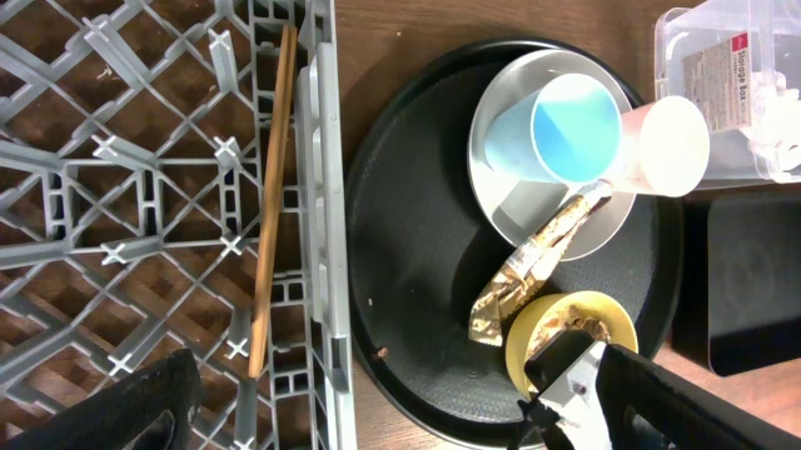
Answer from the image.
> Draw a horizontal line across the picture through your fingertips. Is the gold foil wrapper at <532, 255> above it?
yes
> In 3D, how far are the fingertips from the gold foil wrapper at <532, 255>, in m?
about 0.269 metres
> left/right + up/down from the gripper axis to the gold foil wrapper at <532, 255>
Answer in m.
0.110 metres right / 0.100 metres down
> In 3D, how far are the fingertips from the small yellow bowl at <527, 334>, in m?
about 0.269 metres
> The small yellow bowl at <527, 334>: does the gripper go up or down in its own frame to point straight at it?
down
